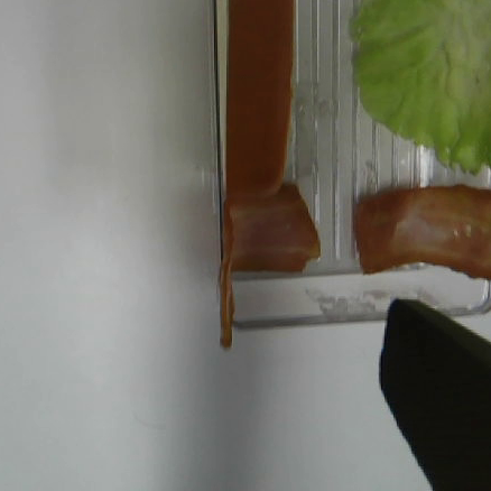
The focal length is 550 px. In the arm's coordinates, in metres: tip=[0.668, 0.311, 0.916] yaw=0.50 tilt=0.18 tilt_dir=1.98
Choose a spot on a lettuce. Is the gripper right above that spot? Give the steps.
Lettuce: pixel (446, 54)
Going straight down, the gripper lands at: (151, 192)
Offset right in the picture ≈ 0.142 m
Offset up in the picture ≈ 0.074 m
Picture right, in the arm's axes = (cos(yaw), sin(yaw)) = (cos(0.50), sin(0.50)) = (0.878, 0.479)
Picture up, in the arm's axes = (-sin(yaw), cos(yaw)) = (-0.479, 0.878)
Move = offset right · picture right + offset up · picture up = 0.142 · (0.878, 0.479) + 0.074 · (-0.479, 0.878) = (0.089, 0.133) m
New position = tip + move = (0.668, 0.311) + (0.089, 0.133) = (0.757, 0.444) m
Length of the move = √(0.089² + 0.133²) = 0.160 m
Lined up (within 0.02 m)? 0.160 ≥ 0.02, so no
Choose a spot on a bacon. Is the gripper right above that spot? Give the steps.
Bacon: pixel (272, 242)
Going straight down, the gripper lands at: (151, 192)
Offset right in the picture ≈ 0.068 m
Offset up in the picture ≈ -0.027 m
Picture right, in the arm's axes = (cos(yaw), sin(yaw)) = (cos(0.50), sin(0.50)) = (0.878, 0.479)
Picture up, in the arm's axes = (-sin(yaw), cos(yaw)) = (-0.479, 0.878)
Move = offset right · picture right + offset up · picture up = 0.068 · (0.878, 0.479) + (-0.027) · (-0.479, 0.878) = (0.073, 0.009) m
New position = tip + move = (0.668, 0.311) + (0.073, 0.009) = (0.741, 0.320) m
Length of the move = √(0.073² + 0.009²) = 0.074 m
Lined up (within 0.02 m)? 0.074 ≥ 0.02, so no
